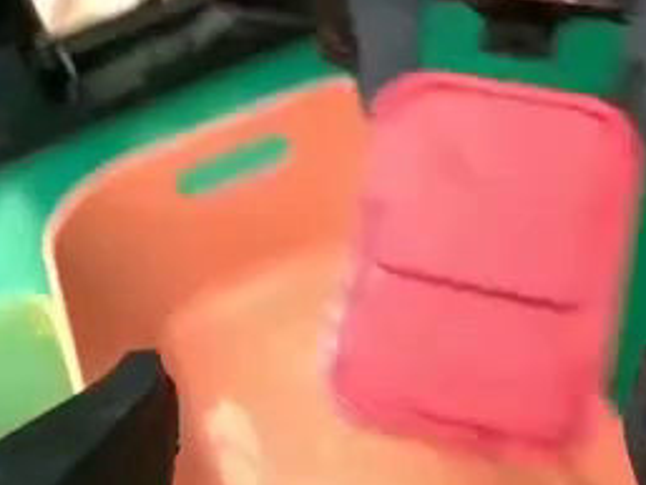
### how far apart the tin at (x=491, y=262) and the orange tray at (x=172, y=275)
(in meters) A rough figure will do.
0.22 m

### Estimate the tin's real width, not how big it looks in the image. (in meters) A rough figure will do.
0.04 m

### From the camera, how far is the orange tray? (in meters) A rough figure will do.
0.33 m

